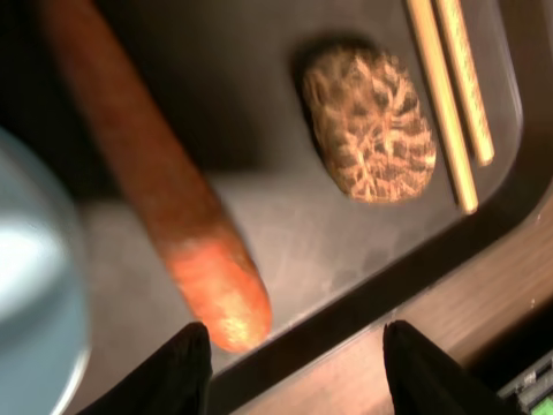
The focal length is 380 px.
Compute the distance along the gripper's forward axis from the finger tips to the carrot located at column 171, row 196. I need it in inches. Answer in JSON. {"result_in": 1.3}
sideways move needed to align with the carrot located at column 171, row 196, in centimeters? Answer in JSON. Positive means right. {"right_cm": -3.7}
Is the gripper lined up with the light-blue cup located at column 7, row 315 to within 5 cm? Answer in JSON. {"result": false}
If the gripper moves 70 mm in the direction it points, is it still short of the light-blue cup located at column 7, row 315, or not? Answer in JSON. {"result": false}
